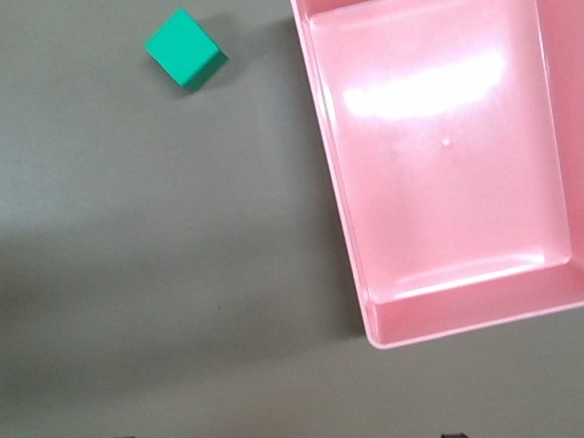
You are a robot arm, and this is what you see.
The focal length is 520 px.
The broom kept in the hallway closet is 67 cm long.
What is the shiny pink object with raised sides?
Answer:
Tray
Report the depth value at the tray at (x=341, y=201). Use centimetres. Number only.
Answer:
44.7
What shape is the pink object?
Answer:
Rectangular, with rounded corners
what's the real distance the spot at pixel (x=271, y=222) to the green cube at (x=186, y=49)
Use centimetres. Number only.
Answer:
18.2
the spot at pixel (x=280, y=416) further from lens than the green cube at (x=186, y=49)
Yes or no?
Answer:
yes
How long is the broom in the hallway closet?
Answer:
The broom is 67 cm long.
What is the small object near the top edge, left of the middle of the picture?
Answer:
Block
